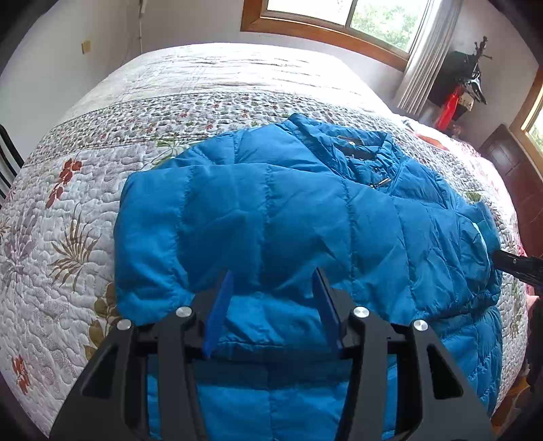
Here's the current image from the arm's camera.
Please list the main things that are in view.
Blue jacket, floral-patterned cover, window, curtain
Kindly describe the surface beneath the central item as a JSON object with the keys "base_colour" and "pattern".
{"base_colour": "white", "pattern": "floral"}
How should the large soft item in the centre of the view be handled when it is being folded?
Grip the fabric gently at its edges and move it slowly to avoid creasing or snagging it.
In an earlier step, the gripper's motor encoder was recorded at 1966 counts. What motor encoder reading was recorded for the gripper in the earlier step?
1966 counts
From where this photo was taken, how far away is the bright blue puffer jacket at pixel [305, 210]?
15.4 centimetres
